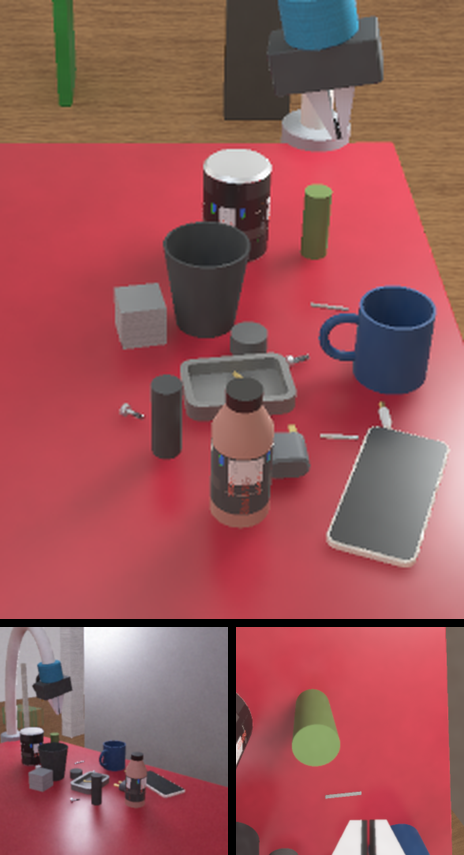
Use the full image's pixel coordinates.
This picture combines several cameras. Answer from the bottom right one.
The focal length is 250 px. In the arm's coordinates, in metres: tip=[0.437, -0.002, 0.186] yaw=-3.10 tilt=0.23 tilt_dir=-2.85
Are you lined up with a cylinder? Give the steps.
Cylinder: pixel (314, 729)
Going straight down, the gripper lands at: (332, 706)
Error right in the image ~ -0.018 m
Error up in the image ~ 0.014 m (as if seen from straight overhead; perspective puts the point's pixel below the landing spot)
Image right, in the arm's axes = (cos(yaw), sin(yaw)) = (cos(-3.10), sin(-3.10)) = (-0.999, -0.042)
Image up, in the arm's axes = (-sin(yaw), cos(yaw)) = (0.042, -0.999)
Move = error right * image right + error up * image up = -0.018 * (-0.999, -0.042) + 0.014 * (0.042, -0.999) = (0.019, -0.013) m
New position = tip + move = (0.437, -0.002) + (0.019, -0.013) = (0.456, -0.015) m
Distance to move = sqrt(0.019**2 + (-0.013)**2) = 0.023 m
Lined up (within 0.02 m)? 0.023 >= 0.02, so no
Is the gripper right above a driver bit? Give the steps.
Driver bit: pixel (343, 794)
Going straight down, the gripper lands at: (332, 706)
Error right in the image ~ 0.006 m
Error up in the image ~ -0.103 m
Image right, in the arm's axes = (cos(yaw), sin(yaw)) = (cos(-3.10), sin(-3.10)) = (-0.999, -0.042)
Image up, in the arm's axes = (-sin(yaw), cos(yaw)) = (0.042, -0.999)
Move = error right * image right + error up * image up = 0.006 * (-0.999, -0.042) + (-0.103) * (0.042, -0.999) = (-0.010, 0.103) m
New position = tip + move = (0.437, -0.002) + (-0.010, 0.103) = (0.427, 0.101) m
Distance to move = sqrt((-0.010)**2 + 0.103**2) = 0.103 m
Lined up (within 0.02 m)? 0.103 >= 0.02, so no
